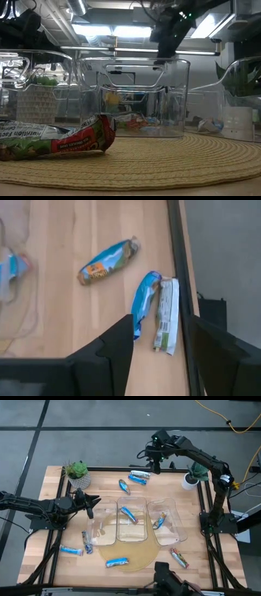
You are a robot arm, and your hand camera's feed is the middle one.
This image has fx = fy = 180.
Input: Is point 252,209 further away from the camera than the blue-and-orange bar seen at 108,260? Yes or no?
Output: Yes
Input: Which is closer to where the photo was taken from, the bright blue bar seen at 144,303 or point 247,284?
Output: The bright blue bar seen at 144,303
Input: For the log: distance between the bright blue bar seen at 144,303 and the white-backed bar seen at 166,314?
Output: 41 millimeters
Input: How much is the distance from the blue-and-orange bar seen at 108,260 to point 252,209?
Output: 1728 millimeters
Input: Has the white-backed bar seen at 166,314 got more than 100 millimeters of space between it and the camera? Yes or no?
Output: Yes
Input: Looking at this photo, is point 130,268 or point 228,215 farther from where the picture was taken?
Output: Point 228,215
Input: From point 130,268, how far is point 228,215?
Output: 1503 millimeters
